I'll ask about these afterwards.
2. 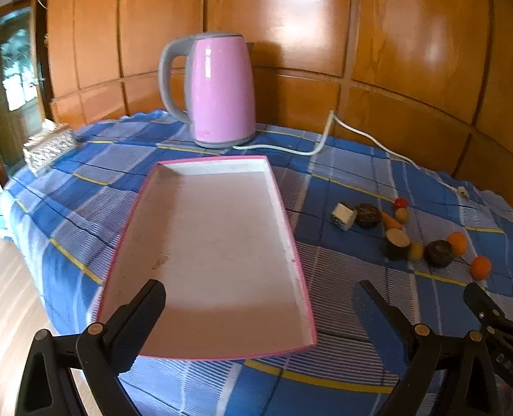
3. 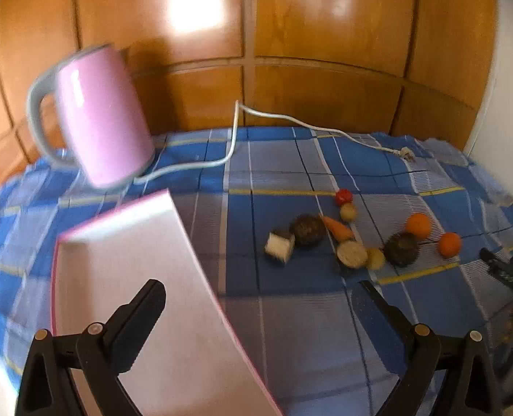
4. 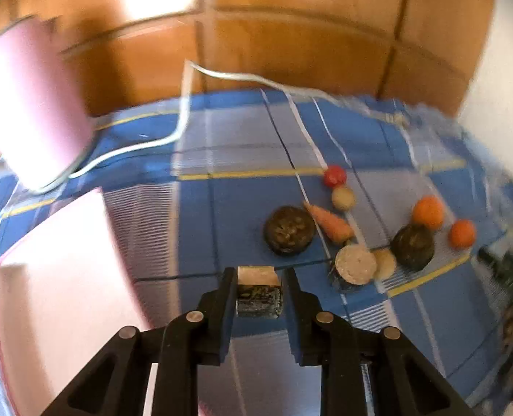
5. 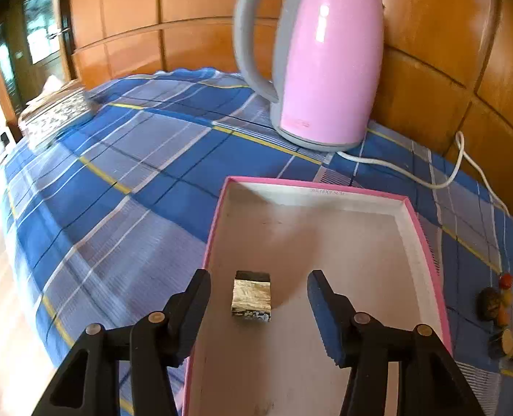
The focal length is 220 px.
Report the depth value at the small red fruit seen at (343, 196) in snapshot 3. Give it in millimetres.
300
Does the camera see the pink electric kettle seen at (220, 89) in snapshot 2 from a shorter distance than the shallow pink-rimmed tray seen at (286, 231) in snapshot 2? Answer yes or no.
No
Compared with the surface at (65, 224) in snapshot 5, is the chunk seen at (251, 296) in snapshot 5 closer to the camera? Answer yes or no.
Yes
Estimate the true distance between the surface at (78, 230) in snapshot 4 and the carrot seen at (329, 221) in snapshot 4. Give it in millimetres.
246
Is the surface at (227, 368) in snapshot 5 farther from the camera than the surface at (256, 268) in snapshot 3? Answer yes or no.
No
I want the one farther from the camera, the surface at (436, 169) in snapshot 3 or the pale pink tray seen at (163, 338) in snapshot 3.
surface at (436, 169) in snapshot 3
